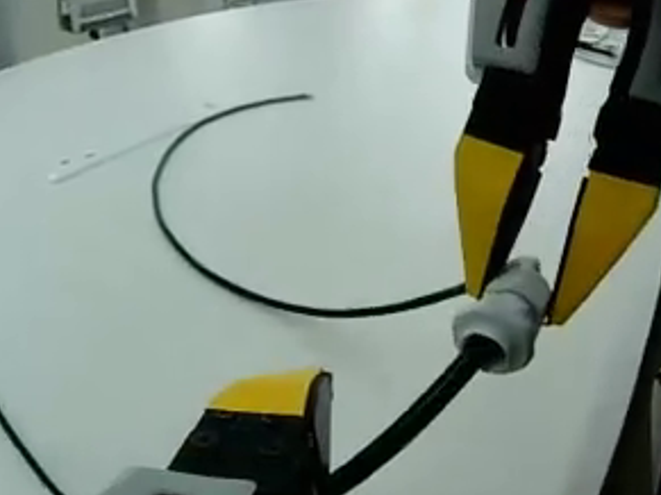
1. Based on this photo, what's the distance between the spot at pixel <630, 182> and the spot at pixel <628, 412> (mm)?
Close to 242 mm.
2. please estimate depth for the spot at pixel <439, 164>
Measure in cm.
It's roughly 54 cm from the lens.
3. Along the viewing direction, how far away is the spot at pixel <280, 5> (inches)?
Approximately 54 in.
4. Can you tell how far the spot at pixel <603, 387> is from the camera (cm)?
That's 28 cm.
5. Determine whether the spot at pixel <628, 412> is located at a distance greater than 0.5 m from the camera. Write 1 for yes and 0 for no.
0
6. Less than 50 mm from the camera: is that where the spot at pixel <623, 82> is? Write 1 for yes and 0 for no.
0
